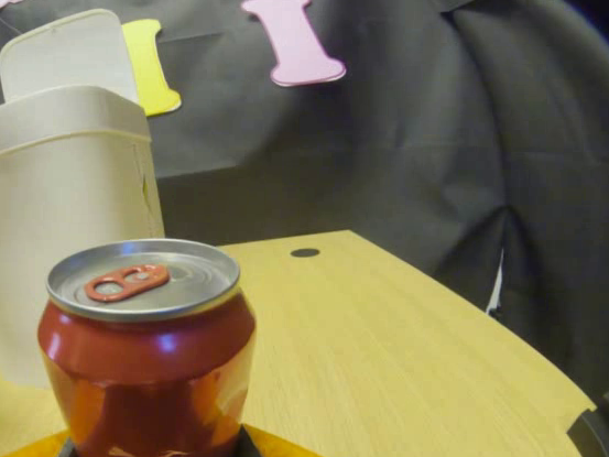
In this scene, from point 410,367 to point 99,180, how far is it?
0.332 meters

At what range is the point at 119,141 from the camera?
0.269 meters

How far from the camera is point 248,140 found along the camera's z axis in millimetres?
734

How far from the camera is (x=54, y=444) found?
0.269 ft

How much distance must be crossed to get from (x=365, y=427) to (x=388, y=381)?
2.57 inches

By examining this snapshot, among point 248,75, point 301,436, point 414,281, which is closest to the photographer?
point 301,436

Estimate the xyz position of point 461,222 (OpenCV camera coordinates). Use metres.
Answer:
(0.398, -0.031, 0.806)

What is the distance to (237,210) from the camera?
2.512 feet

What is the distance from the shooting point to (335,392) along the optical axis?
27.0 centimetres

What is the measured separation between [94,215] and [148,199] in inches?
4.05

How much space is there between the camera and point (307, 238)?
78.6cm

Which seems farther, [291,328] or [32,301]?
[291,328]

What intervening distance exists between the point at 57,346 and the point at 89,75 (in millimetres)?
441

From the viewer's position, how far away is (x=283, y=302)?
0.464m

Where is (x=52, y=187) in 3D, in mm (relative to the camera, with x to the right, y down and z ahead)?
(-190, -44, 222)

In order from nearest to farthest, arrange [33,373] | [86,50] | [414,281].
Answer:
[33,373] → [86,50] → [414,281]

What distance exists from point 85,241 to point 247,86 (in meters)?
0.596

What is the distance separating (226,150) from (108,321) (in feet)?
2.327

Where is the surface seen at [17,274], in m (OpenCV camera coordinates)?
(-0.244, 0.039, 0.226)

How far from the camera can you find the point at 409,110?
0.750 meters

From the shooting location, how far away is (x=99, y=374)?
64 mm

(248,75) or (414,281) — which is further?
(248,75)

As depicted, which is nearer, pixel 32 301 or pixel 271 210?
pixel 32 301
